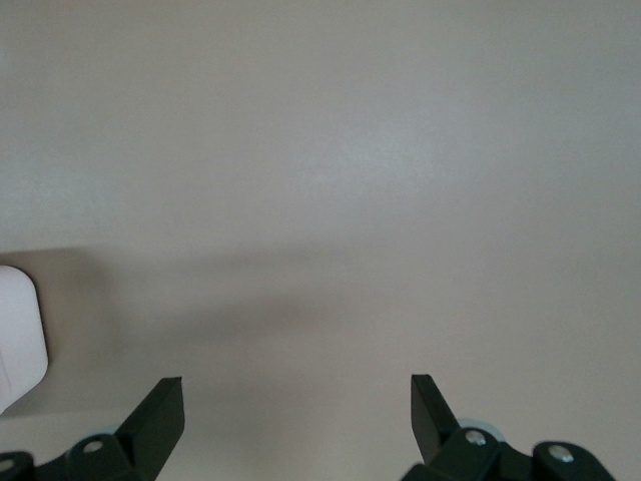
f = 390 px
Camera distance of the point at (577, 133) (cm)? It's roughly 56.0 centimeters from the lens.
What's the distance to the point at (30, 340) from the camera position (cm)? About 55.4 centimeters.
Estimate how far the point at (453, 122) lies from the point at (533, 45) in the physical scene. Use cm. About 15.4 centimeters.
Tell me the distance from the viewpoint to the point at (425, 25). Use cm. That's 54.4 centimeters.
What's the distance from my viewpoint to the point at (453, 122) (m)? Approximately 0.560 meters.
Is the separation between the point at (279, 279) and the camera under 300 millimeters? No.
